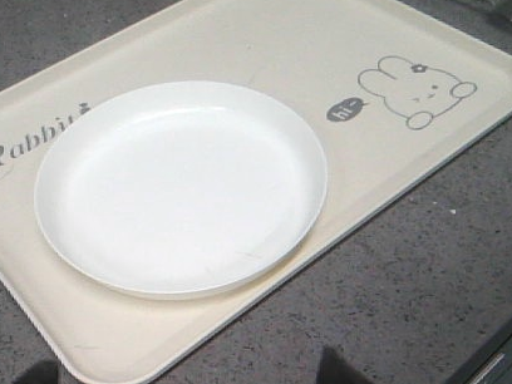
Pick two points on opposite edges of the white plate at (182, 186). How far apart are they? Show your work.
True size ≈ 18.1 cm
Edge pixels: (35, 190), (325, 190)
Apparent size = 325 - 35 = 290 px
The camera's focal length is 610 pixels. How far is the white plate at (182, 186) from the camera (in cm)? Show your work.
Depth = focal length · true size / apparent size = 610 · 18.1 / 290 = 38.1 cm
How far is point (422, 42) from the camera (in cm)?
47.4
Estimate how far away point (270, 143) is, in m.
0.413
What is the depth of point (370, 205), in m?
0.380
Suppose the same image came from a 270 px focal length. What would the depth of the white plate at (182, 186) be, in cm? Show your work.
Depth = focal length · true size / apparent size = 270 · 18.1 / 290 = 16.9 cm
